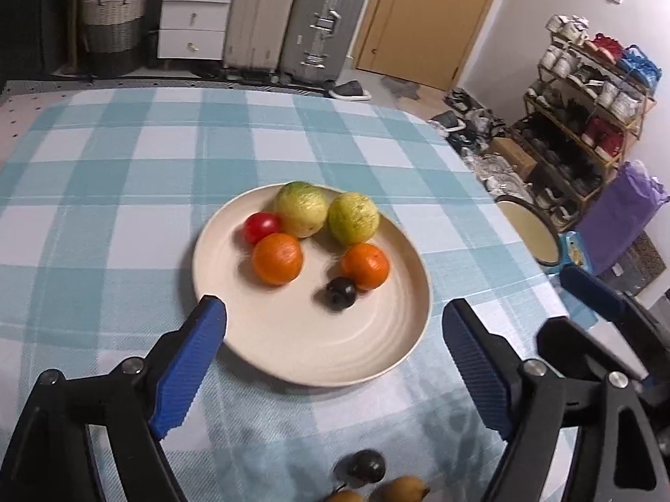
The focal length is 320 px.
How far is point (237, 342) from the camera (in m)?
0.20
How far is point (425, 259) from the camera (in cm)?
33.1
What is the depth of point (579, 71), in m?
1.18
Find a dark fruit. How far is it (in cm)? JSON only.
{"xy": [367, 465], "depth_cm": 15.5}
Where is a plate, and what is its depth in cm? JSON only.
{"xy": [285, 330], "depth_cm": 23.0}
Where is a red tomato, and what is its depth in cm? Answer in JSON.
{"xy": [262, 223], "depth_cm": 26.2}
